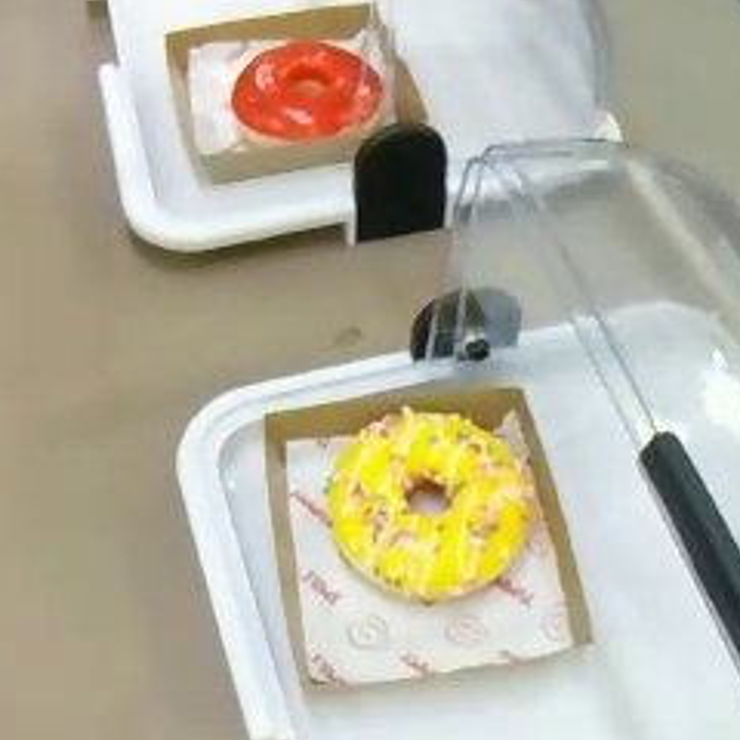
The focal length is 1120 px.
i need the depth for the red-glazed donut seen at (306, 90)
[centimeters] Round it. 64cm.
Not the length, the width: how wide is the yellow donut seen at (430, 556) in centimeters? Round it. 9cm.
